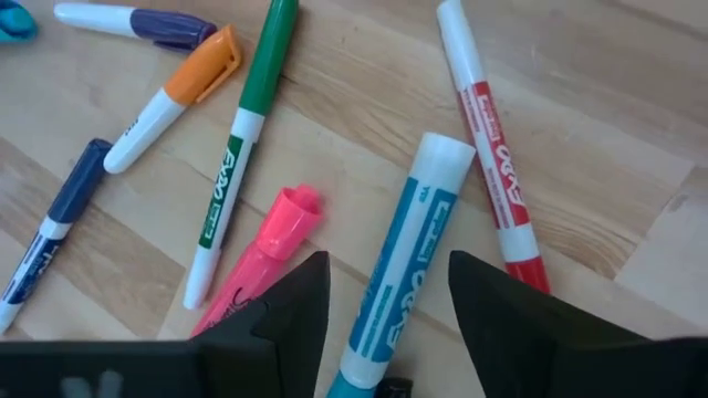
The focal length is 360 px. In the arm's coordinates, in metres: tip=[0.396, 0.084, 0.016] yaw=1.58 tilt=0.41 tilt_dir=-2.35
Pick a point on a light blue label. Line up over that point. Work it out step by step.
Light blue label: at (419, 216)
Spot straight below the gripper: (396, 253)
Error right in the image ≈ 0.008 m
Error up in the image ≈ 0.013 m
Image right, in the arm's axes = (cos(yaw), sin(yaw)) = (cos(1.58), sin(1.58)) = (-0.009, 1.000)
Image up, in the arm's axes = (-sin(yaw), cos(yaw)) = (-1.000, -0.009)
Move = error right × image right + error up × image up = 0.008 × (-0.009, 1.000) + 0.013 × (-1.000, -0.009) = (-0.013, 0.008) m
Goal = tip + move = (0.396, 0.084) + (-0.013, 0.008) = (0.383, 0.092) m
Distance to move = √((-0.013)² + 0.008²) = 0.015 m
Already lined up (within 0.02 m)? 0.015 < 0.02, so yes
